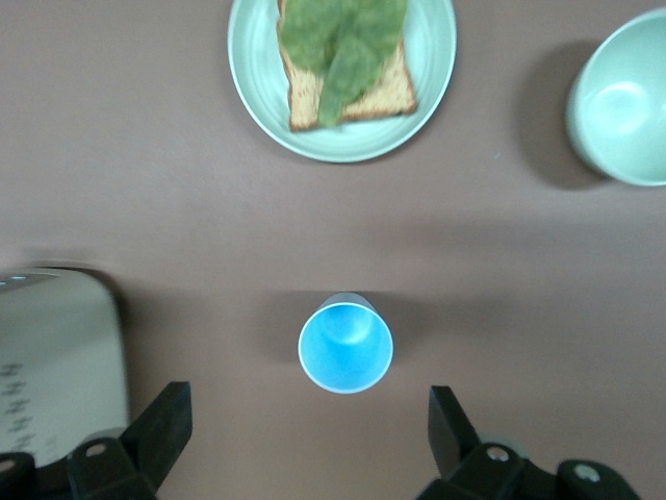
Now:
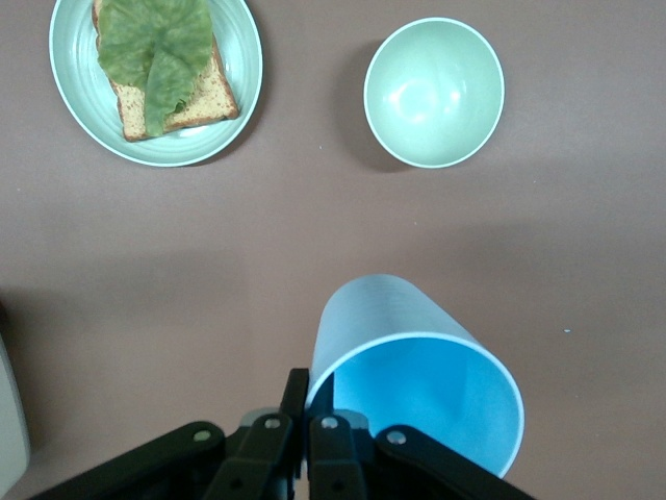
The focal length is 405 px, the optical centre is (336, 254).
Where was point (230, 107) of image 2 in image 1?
[410, 102]
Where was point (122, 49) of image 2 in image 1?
[305, 31]
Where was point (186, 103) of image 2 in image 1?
[364, 94]
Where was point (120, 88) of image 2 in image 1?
[294, 73]
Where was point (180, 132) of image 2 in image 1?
[346, 127]
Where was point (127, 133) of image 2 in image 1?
[293, 122]
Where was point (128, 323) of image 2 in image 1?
[253, 334]
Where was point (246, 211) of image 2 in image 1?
[403, 222]
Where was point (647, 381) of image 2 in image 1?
out of view
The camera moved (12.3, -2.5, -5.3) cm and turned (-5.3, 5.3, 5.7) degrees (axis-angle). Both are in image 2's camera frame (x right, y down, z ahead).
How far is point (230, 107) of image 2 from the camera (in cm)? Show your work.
Match in image 1: (410, 102)
Lens distortion: small
With the camera's turn undone = (410, 102) rotated by (5.3, -5.3, -5.7) degrees = (356, 55)
Parallax in x = 356 - 230 = 126 px
Pixels from centre = 356 - 336 = 20 px
Depth = (focal length × move right - pixels from centre × move ahead) / parallax = (405 × 12.3 - 20 × (-5.3)) / 126 = (4981.5 - (-106)) / 126 = 5087.5 / 126 = 40.4 cm
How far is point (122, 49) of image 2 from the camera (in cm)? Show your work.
Match in image 1: (305, 31)
Lens distortion: small
With the camera's turn undone = (305, 31) rotated by (5.3, -5.3, -5.7) degrees = (238, -18)
Parallax in x = 238 - 122 = 116 px
Pixels from centre = 238 - 336 = -98 px
Depth = (focal length × move right - pixels from centre × move ahead) / parallax = (405 × 12.3 - (-98) × (-5.3)) / 116 = (4981.5 - 519.4) / 116 = 4462.1 / 116 = 38.5 cm
